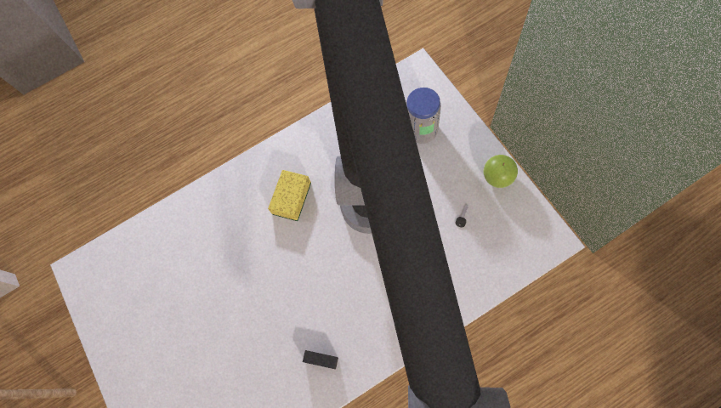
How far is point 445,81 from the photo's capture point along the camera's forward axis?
3.981 feet

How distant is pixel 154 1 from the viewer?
7.872 ft

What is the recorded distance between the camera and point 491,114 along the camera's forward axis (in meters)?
2.067

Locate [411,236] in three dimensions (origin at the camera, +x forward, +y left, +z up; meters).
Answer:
(0.529, -0.052, -0.034)

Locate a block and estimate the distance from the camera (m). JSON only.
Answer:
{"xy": [320, 359], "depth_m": 0.996}

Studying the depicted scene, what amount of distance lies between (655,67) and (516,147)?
2.705ft

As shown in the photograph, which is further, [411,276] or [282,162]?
[282,162]

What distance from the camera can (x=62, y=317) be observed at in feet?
6.340

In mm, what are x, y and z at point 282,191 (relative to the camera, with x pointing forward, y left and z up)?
(1113, 168, 27)

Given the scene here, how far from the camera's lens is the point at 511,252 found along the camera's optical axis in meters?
1.067

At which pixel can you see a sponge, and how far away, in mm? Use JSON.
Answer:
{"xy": [289, 195], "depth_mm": 1108}

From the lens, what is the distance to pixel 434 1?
227.2cm

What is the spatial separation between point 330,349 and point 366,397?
813 mm

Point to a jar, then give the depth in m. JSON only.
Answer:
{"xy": [424, 113], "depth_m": 1.047}

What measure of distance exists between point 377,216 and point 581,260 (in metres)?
1.528

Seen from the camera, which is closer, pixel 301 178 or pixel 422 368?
pixel 422 368

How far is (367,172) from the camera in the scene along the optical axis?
546 mm

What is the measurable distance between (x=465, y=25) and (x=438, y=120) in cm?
130.0

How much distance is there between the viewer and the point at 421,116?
1.048 m

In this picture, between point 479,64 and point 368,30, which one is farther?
point 479,64
